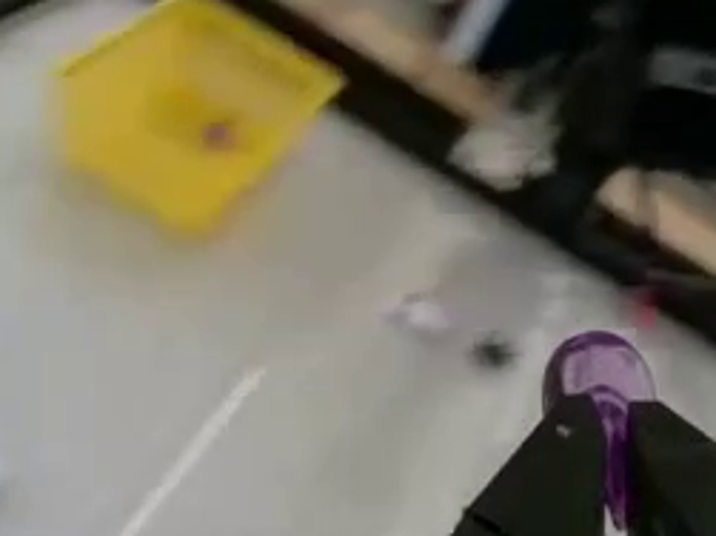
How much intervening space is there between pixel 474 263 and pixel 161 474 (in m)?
0.280

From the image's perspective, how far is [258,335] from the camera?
512 mm

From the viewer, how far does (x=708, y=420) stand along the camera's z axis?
0.617 metres

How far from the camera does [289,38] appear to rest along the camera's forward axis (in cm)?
74.6

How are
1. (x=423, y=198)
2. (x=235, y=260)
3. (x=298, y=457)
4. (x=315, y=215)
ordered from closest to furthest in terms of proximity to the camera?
(x=298, y=457), (x=235, y=260), (x=315, y=215), (x=423, y=198)

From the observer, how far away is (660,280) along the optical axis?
2.268 ft

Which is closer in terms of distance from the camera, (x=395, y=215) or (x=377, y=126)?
(x=395, y=215)

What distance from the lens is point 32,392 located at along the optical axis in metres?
0.437

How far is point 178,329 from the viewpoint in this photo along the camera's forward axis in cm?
49.4

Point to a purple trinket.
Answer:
[597, 374]

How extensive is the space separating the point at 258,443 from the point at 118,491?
0.229 ft

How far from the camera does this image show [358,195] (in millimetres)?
639

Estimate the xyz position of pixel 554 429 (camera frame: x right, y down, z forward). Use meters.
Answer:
(0.021, 0.017, 0.094)

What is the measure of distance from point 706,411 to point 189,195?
37.6 cm

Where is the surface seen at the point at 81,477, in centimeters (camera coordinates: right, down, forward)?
(-11.4, 8.9, 41.6)

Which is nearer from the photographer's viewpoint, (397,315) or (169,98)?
(397,315)

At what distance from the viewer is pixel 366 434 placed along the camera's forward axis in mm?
489

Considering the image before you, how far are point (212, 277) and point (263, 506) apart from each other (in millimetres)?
144
